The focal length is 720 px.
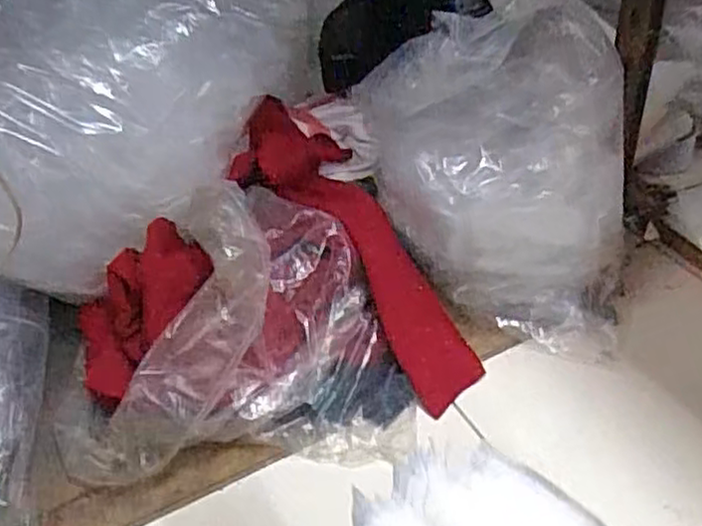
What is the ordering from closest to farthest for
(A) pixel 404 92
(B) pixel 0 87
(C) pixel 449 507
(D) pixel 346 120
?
(C) pixel 449 507
(B) pixel 0 87
(A) pixel 404 92
(D) pixel 346 120

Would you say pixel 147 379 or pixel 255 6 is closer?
pixel 147 379

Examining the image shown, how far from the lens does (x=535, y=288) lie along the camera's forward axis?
2.259ft

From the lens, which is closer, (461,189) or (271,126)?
(461,189)

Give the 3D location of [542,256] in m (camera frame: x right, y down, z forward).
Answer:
(0.172, -0.007, 0.657)

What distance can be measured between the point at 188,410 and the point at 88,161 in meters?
0.222

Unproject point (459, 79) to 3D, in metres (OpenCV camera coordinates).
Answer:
(0.089, -0.150, 0.584)

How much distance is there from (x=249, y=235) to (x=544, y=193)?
244 millimetres

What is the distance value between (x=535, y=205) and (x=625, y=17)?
0.178 meters

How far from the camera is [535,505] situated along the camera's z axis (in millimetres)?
254

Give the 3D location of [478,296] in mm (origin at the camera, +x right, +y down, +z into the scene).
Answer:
(122, 32, 701)

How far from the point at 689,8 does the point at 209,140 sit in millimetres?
637

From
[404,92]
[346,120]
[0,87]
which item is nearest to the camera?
[0,87]

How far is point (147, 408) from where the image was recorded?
1.901ft

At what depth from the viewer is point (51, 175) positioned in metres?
0.590

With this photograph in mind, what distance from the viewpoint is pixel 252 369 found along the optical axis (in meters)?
0.610

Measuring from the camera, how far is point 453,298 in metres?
0.704

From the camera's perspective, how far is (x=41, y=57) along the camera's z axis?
0.580 m

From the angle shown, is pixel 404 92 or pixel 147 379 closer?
pixel 147 379

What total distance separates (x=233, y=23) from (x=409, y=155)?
0.664 ft

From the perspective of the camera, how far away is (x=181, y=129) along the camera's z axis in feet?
2.040

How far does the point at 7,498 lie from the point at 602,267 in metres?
0.543

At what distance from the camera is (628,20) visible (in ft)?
1.998
